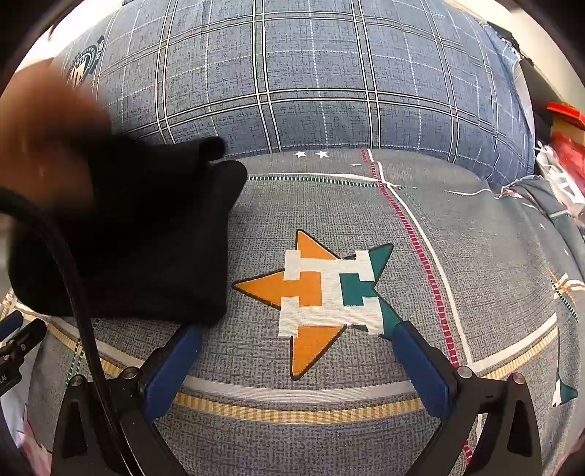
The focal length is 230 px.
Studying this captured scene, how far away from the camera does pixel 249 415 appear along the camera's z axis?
86 mm

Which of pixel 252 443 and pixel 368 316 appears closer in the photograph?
pixel 252 443

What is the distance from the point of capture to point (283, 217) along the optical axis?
0.191 m

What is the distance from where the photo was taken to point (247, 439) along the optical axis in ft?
0.253

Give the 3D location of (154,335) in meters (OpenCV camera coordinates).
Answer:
(-0.085, 0.046, 0.112)

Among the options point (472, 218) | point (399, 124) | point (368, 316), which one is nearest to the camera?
point (368, 316)

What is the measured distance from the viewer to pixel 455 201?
0.218 metres

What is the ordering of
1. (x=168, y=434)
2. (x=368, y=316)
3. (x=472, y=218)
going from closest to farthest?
(x=168, y=434), (x=368, y=316), (x=472, y=218)

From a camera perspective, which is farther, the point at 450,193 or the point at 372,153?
the point at 372,153

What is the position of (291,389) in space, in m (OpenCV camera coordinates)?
(-0.001, 0.062, 0.095)

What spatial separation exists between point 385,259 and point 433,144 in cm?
29.6

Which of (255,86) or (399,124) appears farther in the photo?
(399,124)

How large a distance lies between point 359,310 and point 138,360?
0.135 meters

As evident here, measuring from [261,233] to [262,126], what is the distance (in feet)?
0.672

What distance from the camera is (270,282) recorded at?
0.462 ft

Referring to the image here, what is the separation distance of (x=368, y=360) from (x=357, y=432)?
0.124ft

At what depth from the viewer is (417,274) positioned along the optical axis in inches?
5.54

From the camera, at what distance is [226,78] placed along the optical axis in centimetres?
23.8

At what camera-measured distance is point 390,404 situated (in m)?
0.085

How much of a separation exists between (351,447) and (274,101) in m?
0.367

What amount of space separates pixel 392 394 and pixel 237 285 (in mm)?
110

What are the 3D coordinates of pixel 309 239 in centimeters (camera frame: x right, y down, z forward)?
(1.2, -1.5, 17.1)

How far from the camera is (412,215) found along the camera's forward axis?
0.634 feet
